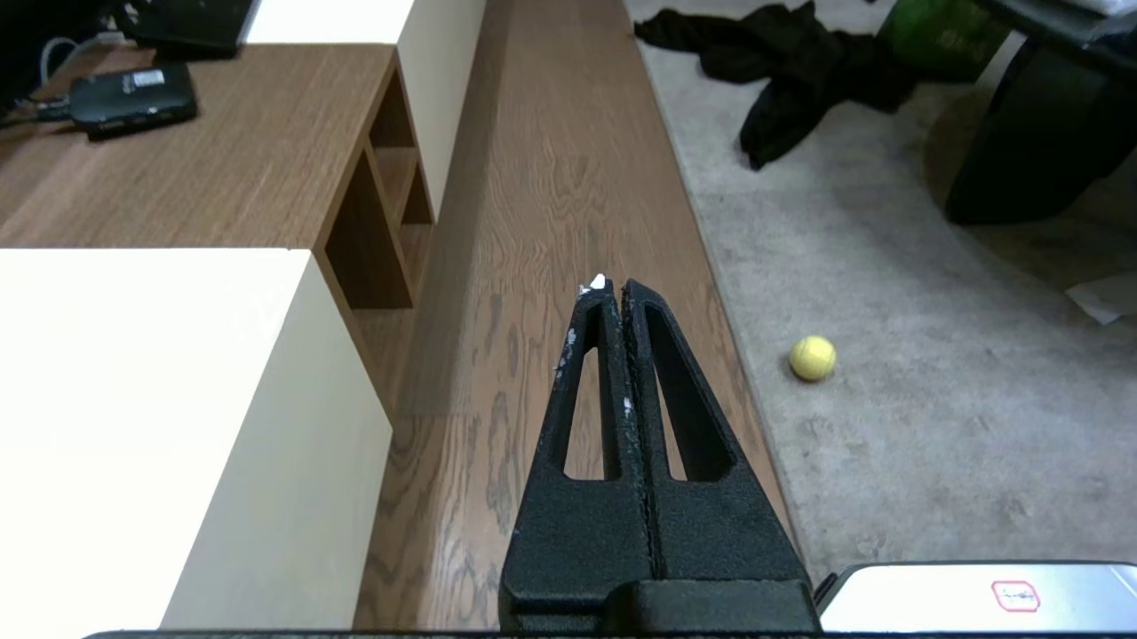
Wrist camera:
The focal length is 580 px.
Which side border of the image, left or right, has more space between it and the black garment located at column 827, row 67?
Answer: left
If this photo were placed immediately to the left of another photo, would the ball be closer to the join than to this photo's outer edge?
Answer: yes
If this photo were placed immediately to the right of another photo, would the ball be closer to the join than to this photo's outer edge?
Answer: no
